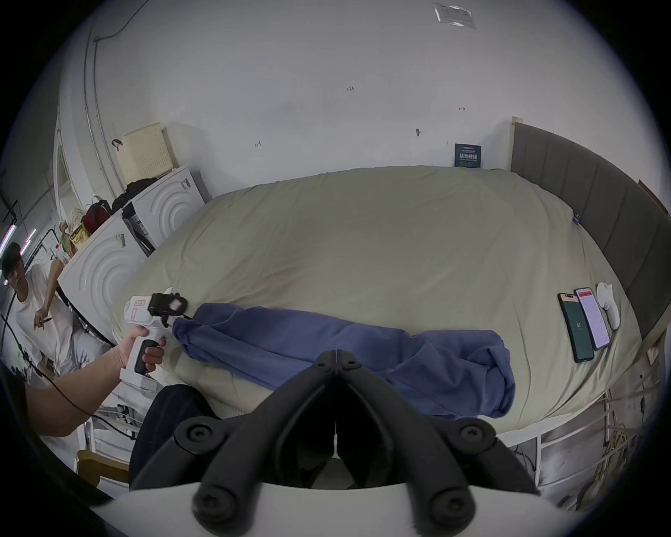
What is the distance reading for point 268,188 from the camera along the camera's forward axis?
104.2 centimetres

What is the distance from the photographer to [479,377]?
0.188 metres

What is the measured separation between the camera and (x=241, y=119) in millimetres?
956

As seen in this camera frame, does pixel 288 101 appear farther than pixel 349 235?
Yes

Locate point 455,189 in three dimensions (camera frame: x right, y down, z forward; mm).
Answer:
(463, -304, 635)

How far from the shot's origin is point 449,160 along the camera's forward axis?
0.943 meters

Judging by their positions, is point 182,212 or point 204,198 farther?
point 204,198

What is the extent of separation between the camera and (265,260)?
1.694 ft

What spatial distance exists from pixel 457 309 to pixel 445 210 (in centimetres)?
35.6

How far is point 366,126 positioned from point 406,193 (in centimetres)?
58.6

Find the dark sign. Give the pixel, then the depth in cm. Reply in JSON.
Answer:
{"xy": [468, 155], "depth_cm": 88.4}

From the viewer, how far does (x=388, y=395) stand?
0.065m

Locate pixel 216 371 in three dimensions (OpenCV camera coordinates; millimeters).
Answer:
(-233, 201, 309)

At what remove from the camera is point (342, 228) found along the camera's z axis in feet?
1.830

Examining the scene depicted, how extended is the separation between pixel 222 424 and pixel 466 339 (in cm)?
30.7

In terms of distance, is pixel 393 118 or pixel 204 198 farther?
pixel 204 198

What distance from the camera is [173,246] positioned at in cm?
76.6

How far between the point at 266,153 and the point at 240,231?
75.9 cm
